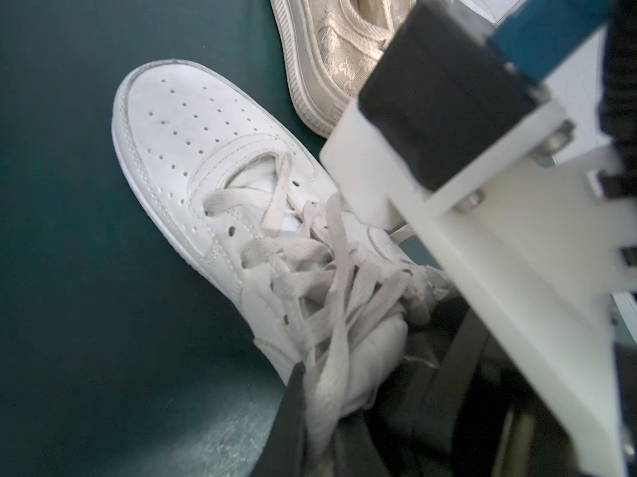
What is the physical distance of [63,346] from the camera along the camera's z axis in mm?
124

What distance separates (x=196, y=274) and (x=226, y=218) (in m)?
0.061

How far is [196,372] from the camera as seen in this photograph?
0.481 feet

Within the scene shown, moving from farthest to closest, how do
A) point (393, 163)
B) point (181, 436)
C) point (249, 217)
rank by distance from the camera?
point (181, 436) → point (249, 217) → point (393, 163)

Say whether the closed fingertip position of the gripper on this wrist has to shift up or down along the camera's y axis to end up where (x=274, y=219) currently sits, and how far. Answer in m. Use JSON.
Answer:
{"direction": "up", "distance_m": 0.057}

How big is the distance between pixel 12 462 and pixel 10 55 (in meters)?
0.187

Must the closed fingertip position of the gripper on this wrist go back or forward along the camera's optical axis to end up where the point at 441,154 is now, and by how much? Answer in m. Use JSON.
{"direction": "back", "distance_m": 0.036}

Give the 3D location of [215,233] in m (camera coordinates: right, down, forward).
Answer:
(-0.045, -0.002, 0.118)

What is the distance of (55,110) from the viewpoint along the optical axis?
0.147 m

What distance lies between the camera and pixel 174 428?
0.445 feet

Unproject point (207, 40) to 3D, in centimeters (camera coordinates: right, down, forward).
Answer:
(-8.7, -14.6, 20.7)

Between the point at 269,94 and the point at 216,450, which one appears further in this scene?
the point at 269,94

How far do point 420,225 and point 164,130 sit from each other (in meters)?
0.132

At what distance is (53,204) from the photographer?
136mm

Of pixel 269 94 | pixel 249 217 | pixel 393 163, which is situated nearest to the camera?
pixel 393 163

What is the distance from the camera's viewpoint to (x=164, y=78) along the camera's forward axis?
141 mm

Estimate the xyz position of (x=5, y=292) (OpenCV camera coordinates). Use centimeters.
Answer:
(-13.9, 2.2, 12.0)

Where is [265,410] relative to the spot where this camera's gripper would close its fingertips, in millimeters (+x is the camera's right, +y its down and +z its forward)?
(-31, 45, 62)

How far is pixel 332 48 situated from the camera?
0.193 m

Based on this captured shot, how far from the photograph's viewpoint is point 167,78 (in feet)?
0.466

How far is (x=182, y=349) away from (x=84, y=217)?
83mm

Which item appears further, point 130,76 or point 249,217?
point 130,76

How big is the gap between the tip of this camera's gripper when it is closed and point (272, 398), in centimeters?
8.2

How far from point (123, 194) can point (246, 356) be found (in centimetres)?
11.3

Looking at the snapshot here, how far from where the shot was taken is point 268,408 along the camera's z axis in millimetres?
159

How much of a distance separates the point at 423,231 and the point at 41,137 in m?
0.194

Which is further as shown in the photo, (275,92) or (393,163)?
(275,92)
